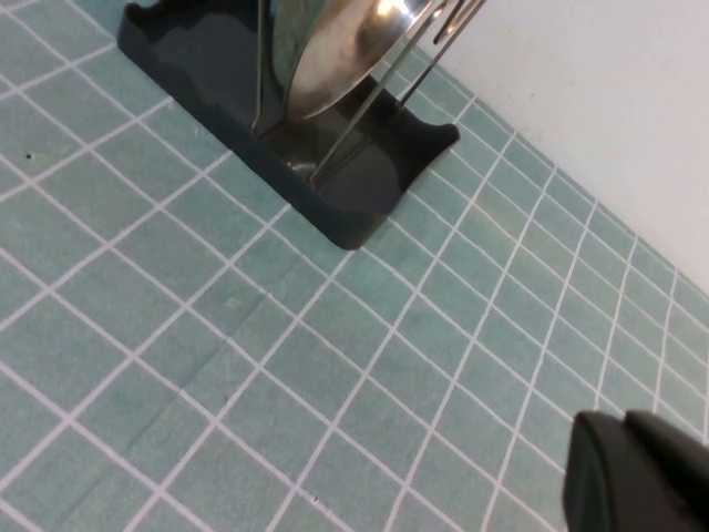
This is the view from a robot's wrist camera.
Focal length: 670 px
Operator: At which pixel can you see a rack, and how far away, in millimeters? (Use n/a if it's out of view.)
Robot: column 366, row 188, 449 mm
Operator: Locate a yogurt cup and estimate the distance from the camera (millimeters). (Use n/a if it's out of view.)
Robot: n/a
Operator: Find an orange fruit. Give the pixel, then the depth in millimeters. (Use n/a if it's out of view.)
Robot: n/a
